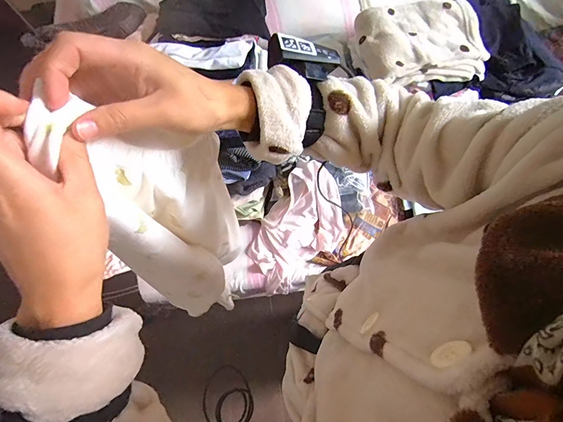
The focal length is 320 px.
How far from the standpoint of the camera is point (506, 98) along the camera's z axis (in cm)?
108.0

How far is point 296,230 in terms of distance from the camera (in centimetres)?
99.8

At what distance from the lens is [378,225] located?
1.01 meters

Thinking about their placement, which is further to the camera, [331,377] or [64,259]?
[331,377]

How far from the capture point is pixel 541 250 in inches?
5.70

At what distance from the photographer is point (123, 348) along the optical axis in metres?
0.21

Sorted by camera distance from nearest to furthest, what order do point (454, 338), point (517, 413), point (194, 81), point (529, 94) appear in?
point (517, 413)
point (454, 338)
point (194, 81)
point (529, 94)

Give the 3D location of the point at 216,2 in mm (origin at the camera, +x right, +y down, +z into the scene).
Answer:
(-165, -533, 831)

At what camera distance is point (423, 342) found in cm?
19.0

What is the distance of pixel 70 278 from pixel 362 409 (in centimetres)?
20.9

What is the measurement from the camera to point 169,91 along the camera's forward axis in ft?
0.76

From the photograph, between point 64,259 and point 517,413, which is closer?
point 517,413

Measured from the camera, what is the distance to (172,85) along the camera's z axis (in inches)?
9.15

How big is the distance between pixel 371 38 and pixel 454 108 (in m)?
0.66

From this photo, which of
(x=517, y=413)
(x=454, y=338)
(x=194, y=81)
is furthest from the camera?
(x=194, y=81)

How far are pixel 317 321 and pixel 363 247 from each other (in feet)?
1.98

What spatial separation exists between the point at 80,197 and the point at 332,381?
238mm

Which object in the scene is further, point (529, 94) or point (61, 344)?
point (529, 94)

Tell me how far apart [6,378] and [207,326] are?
100.6 centimetres

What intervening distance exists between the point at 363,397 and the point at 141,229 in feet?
0.76

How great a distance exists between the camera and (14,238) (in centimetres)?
18.3

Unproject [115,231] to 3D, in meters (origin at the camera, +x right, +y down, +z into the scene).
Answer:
(-0.145, 0.018, 0.288)

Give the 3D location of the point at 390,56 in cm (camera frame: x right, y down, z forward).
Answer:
(27.8, -39.1, 79.9)
